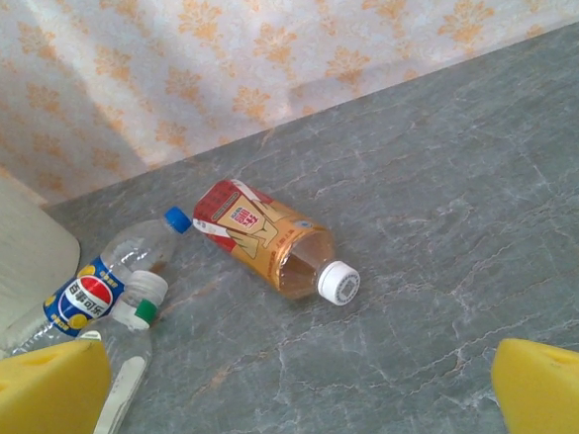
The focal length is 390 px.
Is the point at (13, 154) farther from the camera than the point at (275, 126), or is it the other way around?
the point at (13, 154)

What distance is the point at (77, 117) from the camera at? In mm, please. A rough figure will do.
about 589 mm

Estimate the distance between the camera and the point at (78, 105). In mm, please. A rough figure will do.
about 573 mm

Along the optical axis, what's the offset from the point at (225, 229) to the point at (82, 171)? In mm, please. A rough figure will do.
about 328 mm

